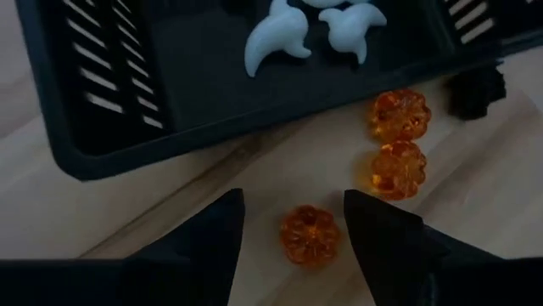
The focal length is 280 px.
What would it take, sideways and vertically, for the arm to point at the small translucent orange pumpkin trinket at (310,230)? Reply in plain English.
The planar move that aligns the end effector with the small translucent orange pumpkin trinket at (310,230) is 0.004 m right and 0.009 m down.
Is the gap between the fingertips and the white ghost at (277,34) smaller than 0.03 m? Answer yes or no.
No.
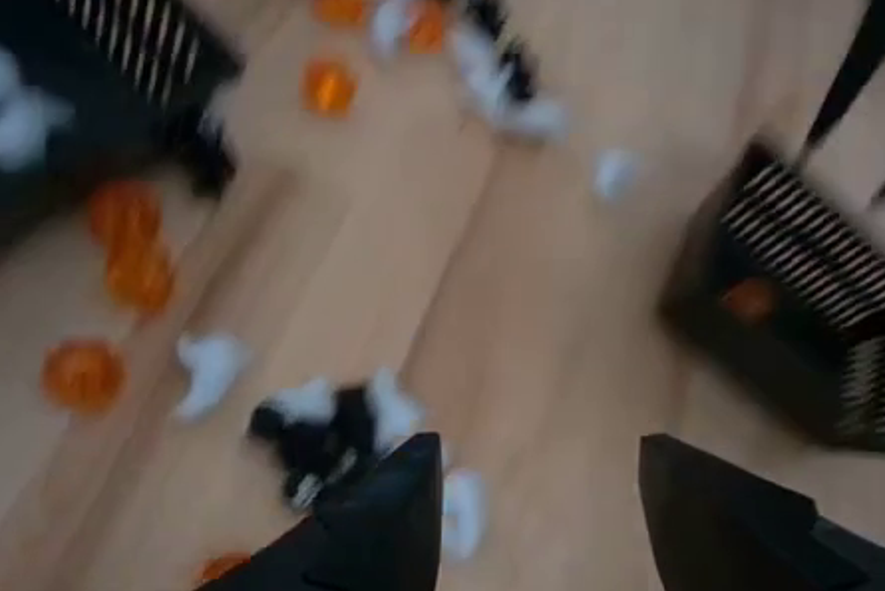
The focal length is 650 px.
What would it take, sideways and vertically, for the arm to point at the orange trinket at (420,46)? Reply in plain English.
The planar move that aligns the end effector with the orange trinket at (420,46) is 0.048 m left and 0.090 m up.
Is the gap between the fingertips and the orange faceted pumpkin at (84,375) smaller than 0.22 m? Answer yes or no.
Yes.
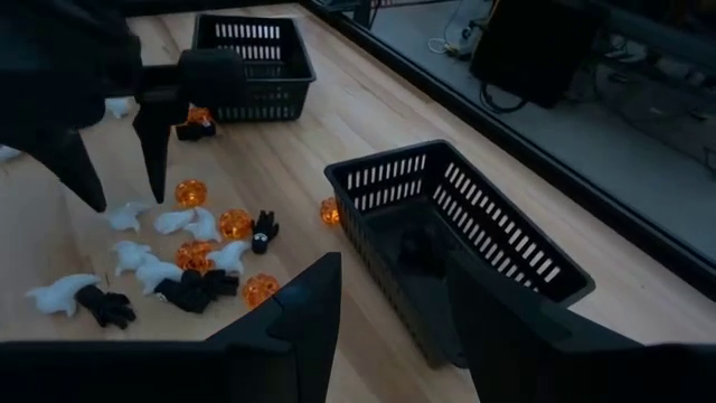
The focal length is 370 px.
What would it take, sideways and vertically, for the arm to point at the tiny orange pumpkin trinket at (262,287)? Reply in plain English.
The planar move that aligns the end effector with the tiny orange pumpkin trinket at (262,287) is 0.077 m left and 0.081 m down.
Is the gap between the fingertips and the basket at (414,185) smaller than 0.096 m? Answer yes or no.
No.
